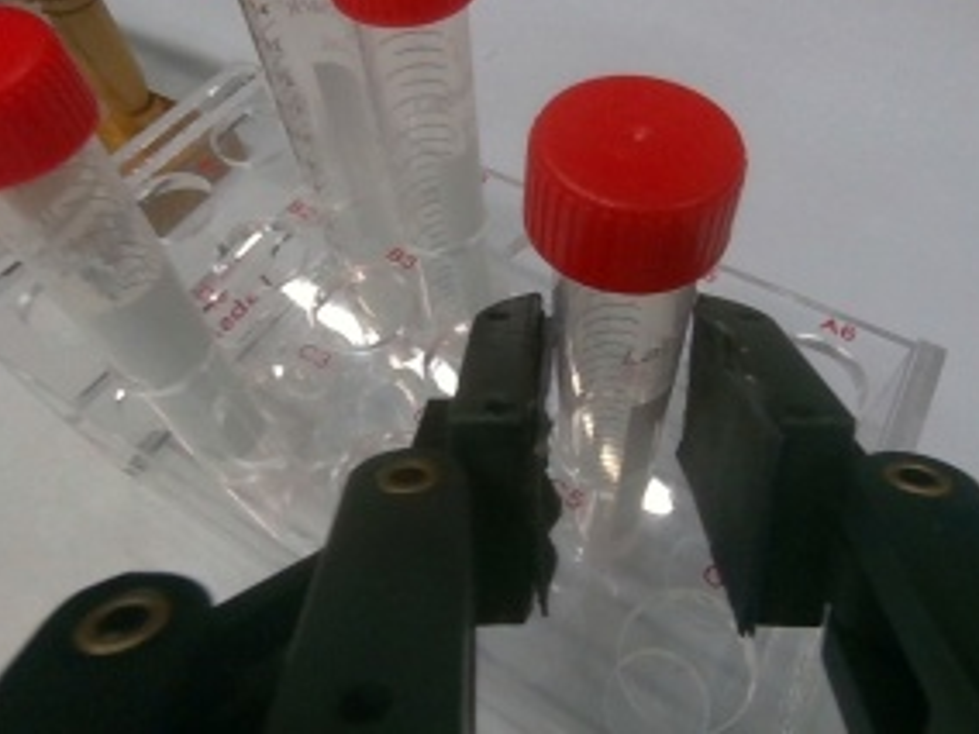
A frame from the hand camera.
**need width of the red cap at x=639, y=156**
Around 0.018 m.

